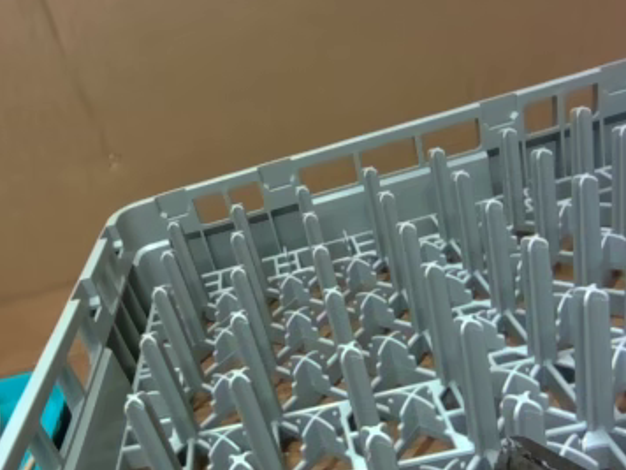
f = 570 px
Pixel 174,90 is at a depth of 55.2 cm.
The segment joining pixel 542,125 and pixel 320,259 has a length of 21.4 cm.
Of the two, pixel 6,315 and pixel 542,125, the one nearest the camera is pixel 542,125.
